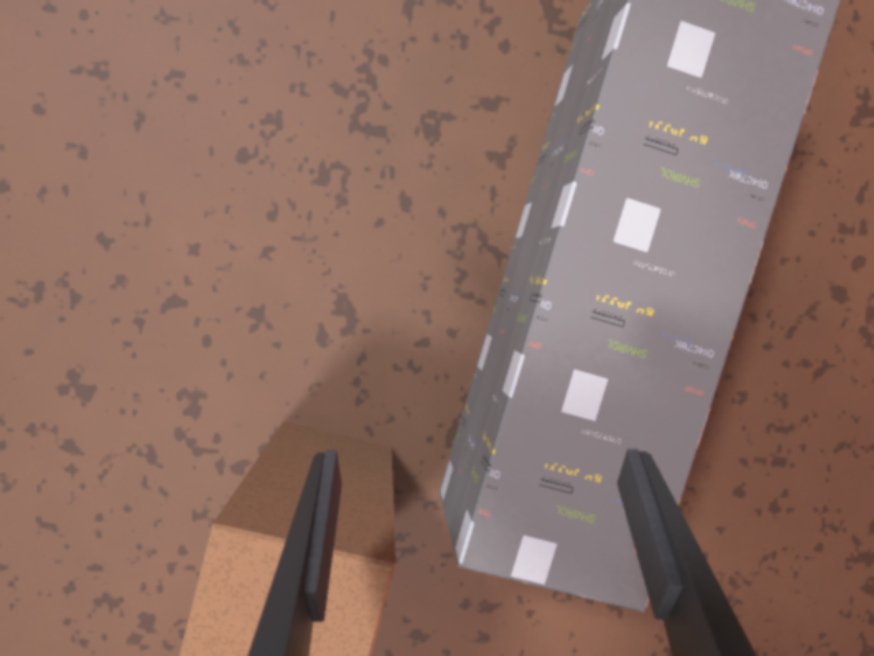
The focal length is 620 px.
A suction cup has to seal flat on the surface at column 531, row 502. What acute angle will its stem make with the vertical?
0°.

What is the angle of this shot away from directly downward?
7°.

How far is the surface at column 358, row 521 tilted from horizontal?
90°.

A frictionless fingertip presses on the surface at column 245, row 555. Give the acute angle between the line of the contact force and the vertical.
0°.

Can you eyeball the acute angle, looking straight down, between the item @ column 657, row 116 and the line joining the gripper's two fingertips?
74°.

